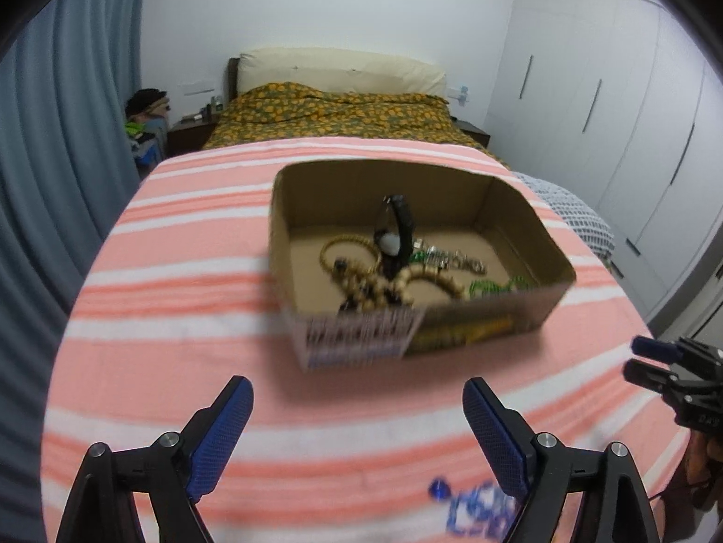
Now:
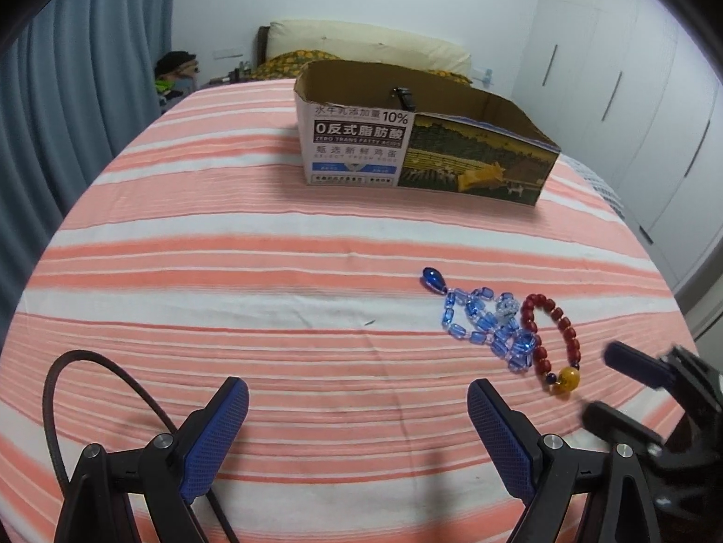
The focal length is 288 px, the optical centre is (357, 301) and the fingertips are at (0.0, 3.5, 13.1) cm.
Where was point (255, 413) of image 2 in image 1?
out of view
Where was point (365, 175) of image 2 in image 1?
[367, 357]
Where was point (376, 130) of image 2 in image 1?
[380, 329]
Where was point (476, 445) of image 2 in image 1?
out of view
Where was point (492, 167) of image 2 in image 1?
[502, 320]
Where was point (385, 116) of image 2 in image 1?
[390, 317]
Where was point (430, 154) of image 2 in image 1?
[438, 328]
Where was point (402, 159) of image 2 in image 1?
[408, 342]
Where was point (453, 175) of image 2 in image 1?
[460, 337]
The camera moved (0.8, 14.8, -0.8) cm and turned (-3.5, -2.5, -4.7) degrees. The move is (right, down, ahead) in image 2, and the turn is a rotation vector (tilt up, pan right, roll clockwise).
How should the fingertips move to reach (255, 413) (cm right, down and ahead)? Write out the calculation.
In image 1: out of view, so can't triangulate
Depth by eye ≈ 12.6 cm
Right of the camera ≈ -4.9 cm
Down from the camera ≈ 5.4 cm
Offset = (right, down, depth) - fingertips = (-4.9, 5.4, 12.6) - (0.0, 3.5, 13.1) = (-4.9, 1.9, -0.5) cm
If I closed now, would that point be between the fingertips? maybe
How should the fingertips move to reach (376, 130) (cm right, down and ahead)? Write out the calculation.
In image 1: (380, 329)
Lens distortion: too large to triangulate
Depth by eye ≈ 20.6 cm
Right of the camera ≈ 1.6 cm
Down from the camera ≈ -14.0 cm
Offset = (right, down, depth) - fingertips = (1.6, -14.0, 20.6) - (0.0, 3.5, 13.1) = (1.6, -17.5, 7.5) cm
If I closed now, would that point be between the fingertips? no
